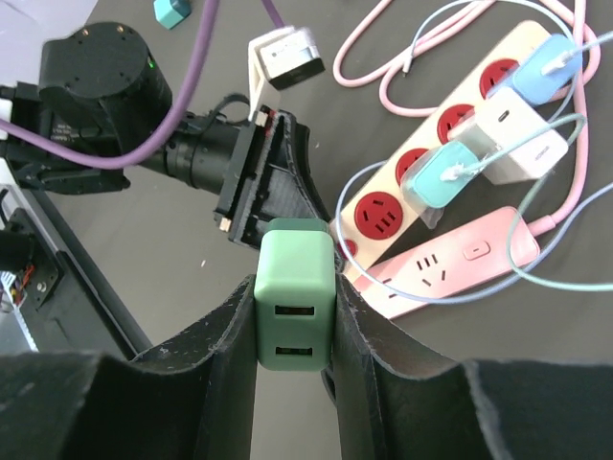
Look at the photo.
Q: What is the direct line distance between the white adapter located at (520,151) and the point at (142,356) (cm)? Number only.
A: 24.0
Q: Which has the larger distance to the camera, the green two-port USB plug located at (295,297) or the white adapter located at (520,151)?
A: white adapter
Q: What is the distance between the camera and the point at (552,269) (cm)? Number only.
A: 27.7
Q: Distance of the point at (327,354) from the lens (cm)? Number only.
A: 12.9
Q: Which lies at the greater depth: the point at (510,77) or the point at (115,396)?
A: point at (510,77)
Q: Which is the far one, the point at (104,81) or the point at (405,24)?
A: point at (405,24)
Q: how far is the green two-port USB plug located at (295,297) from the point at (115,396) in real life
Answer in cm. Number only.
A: 8.3
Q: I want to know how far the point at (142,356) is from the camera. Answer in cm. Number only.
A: 7.4
